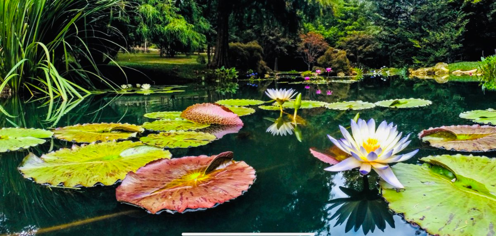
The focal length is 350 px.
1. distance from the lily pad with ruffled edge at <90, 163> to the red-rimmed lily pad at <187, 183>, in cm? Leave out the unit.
23.2
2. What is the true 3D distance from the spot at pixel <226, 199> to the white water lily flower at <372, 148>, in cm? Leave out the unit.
26.9
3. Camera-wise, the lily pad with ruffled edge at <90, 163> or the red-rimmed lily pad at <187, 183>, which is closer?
red-rimmed lily pad
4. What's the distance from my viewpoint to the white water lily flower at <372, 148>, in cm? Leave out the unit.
60.8
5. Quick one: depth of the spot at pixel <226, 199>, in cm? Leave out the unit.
52.7
